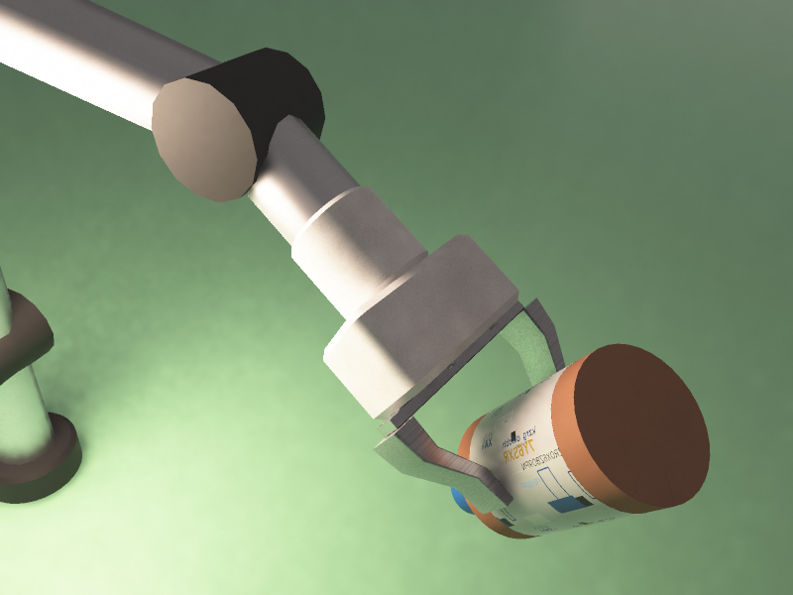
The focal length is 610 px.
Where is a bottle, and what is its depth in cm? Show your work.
Position in the image: (591, 445)
Edges: (558, 371), (593, 524)
Apparent span = √((593 - 558)² + (524 - 371)²) = 157 px
Actual span ≈ 6.4 cm
Depth = focal length · actual span / apparent span = 610 · 6.4 / 157 = 24.9 cm
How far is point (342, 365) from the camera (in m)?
0.294
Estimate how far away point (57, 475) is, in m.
0.539
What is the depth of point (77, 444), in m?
0.563
